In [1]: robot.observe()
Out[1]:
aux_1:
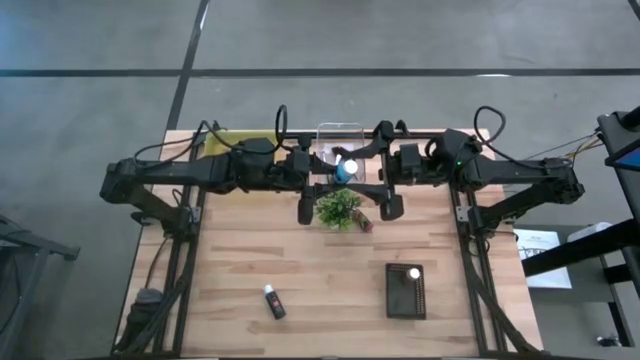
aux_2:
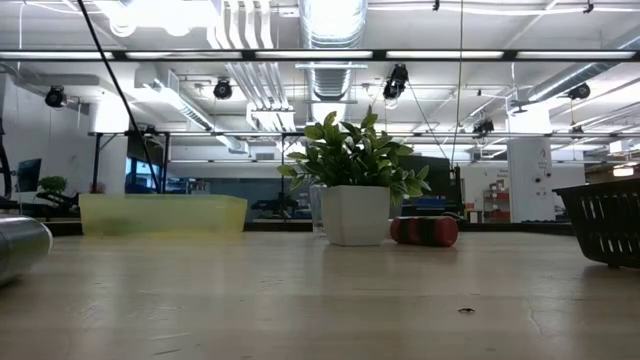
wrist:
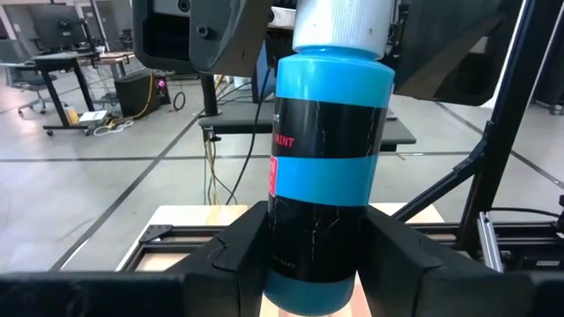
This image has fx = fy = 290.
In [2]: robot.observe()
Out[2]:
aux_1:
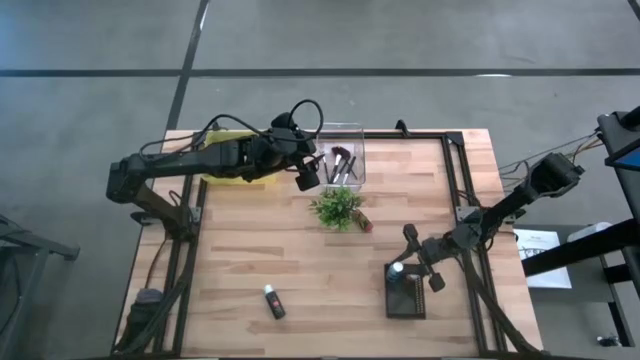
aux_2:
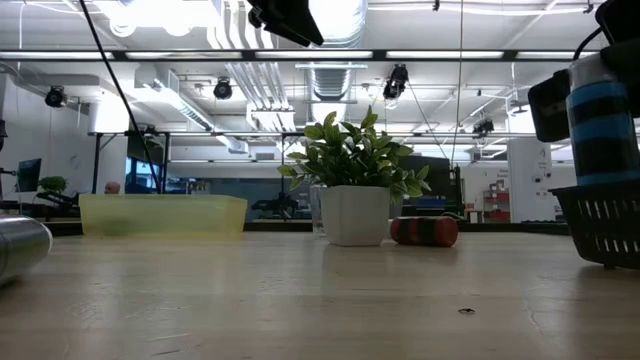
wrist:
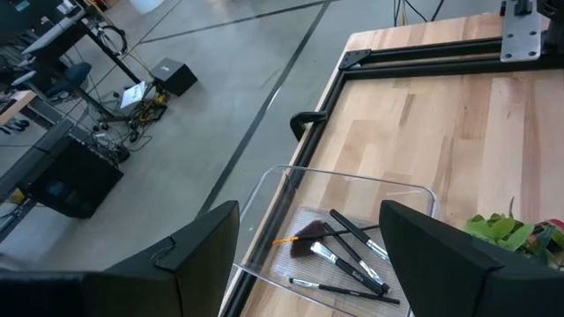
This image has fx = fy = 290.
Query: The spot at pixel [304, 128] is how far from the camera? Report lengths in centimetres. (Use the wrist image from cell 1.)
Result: 7.7
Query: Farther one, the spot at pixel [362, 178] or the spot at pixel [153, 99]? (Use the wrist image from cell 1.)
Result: spot at pixel [153, 99]
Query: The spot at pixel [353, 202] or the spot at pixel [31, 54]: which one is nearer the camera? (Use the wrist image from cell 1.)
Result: spot at pixel [353, 202]
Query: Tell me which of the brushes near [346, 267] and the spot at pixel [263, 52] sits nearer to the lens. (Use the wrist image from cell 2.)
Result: brushes near [346, 267]
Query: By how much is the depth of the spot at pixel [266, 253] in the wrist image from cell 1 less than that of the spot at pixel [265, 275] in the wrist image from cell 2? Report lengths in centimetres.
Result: 35.1
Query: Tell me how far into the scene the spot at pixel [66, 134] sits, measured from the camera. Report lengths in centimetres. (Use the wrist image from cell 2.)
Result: 220.2
